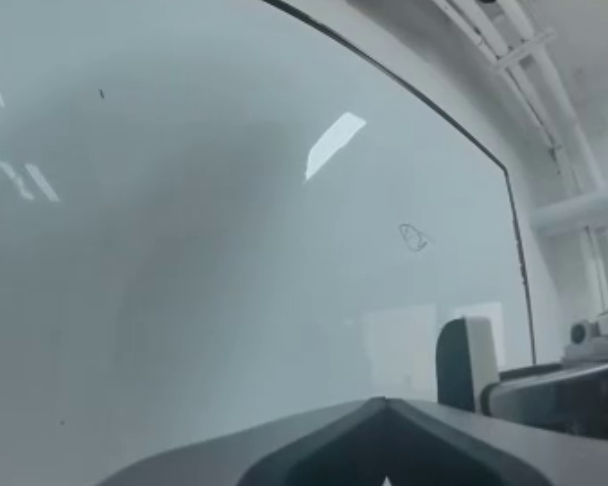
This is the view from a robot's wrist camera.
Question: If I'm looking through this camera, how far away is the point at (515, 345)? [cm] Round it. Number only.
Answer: 41

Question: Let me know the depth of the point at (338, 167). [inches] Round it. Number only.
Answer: 13

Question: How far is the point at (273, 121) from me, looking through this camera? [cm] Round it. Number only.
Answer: 29

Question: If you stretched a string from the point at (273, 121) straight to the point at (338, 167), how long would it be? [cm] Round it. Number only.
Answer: 9

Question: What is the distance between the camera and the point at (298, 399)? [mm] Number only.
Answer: 222

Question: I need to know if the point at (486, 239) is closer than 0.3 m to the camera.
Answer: no

